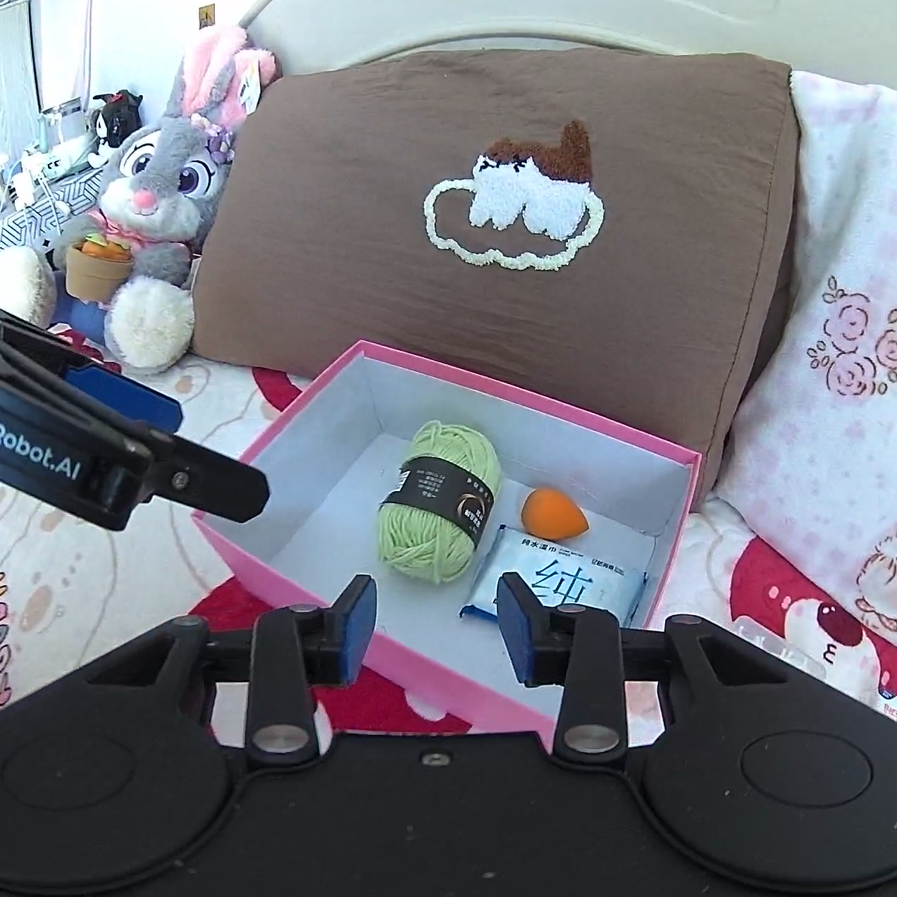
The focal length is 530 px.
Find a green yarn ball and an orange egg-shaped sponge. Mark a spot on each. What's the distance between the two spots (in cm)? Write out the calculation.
Green yarn ball: pixel (437, 525), depth: about 36.2 cm
Orange egg-shaped sponge: pixel (554, 512), depth: about 39.9 cm
Difference in the image plane: about 9.1 cm
Depth difference = 39.9 - 36.2 = 3.7 cm
Total distance = sqrt(difference in the image plane^2 + depth difference^2) = sqrt(9.1^2 + 3.7^2) = 9.8 cm
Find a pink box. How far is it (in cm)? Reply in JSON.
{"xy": [299, 439], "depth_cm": 40.8}
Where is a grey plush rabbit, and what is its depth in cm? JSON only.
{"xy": [158, 214], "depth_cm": 54.8}
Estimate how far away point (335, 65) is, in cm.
50.1
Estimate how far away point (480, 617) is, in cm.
37.7
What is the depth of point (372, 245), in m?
0.438
